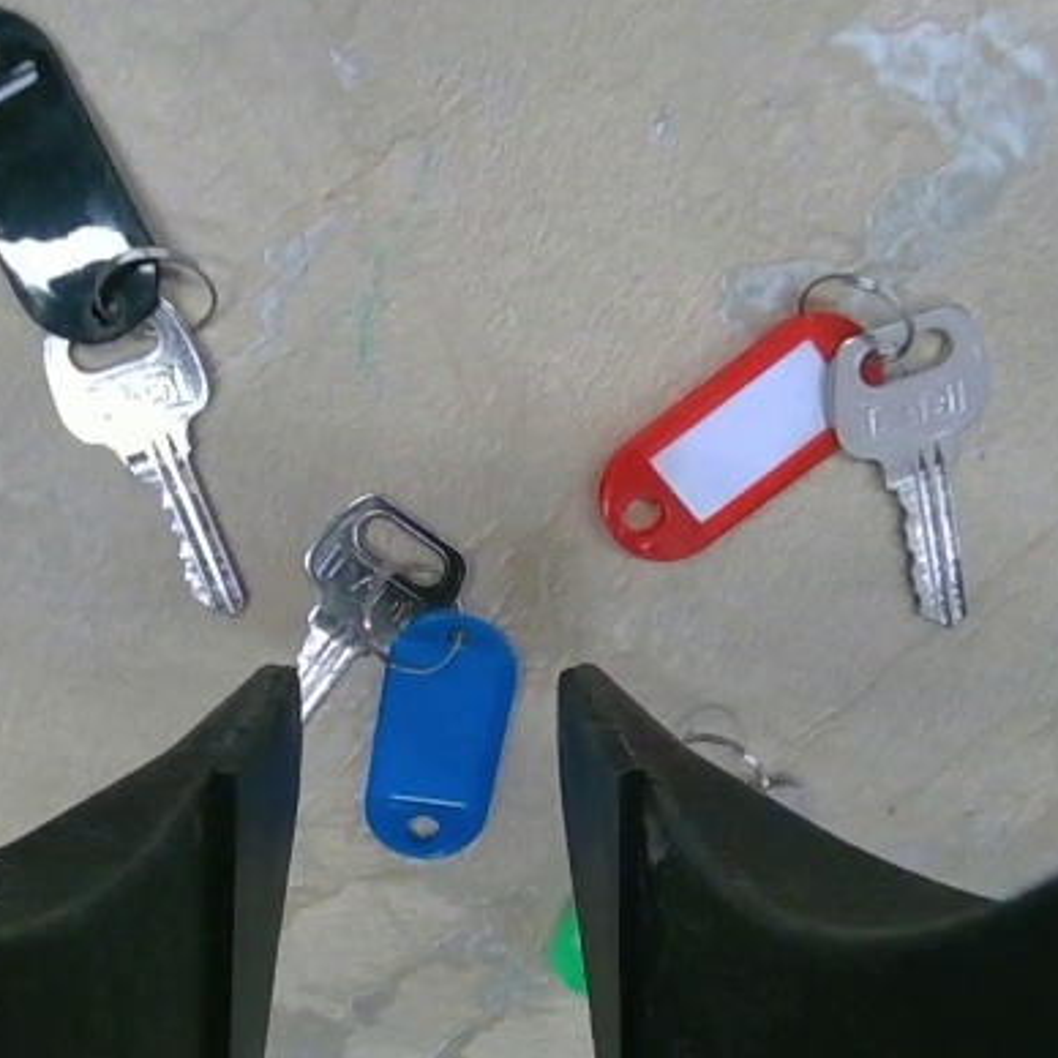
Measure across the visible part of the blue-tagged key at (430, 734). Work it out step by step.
Real size ≈ 2.2 cm
Opposite edges: (376, 725), (502, 746)
Size in the image = sqrt((502 - 376)^2 + (746 - 725)^2) = 128 px
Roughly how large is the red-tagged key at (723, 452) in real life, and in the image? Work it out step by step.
Real size ≈ 4.1 cm
Opposite edges: (614, 537), (828, 372)
Size in the image = sqrt((828 - 614)^2 + (537 - 372)^2) = 270 px
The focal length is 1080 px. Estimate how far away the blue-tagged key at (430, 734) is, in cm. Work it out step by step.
Depth = focal length * real size / size in the image = 1080 * 2.2 / 128 = 18.6 cm
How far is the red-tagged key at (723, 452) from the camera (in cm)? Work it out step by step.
Depth = focal length * real size / size in the image = 1080 * 4.1 / 270 = 16.4 cm
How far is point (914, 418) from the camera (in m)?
0.164
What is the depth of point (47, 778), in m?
0.193
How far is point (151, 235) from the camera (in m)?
0.160
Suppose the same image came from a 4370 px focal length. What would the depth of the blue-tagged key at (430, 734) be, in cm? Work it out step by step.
Depth = focal length * real size / size in the image = 4370 * 2.2 / 128 = 75.1 cm
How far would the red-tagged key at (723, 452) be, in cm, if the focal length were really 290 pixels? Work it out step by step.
Depth = focal length * real size / size in the image = 290 * 4.1 / 270 = 4.4 cm
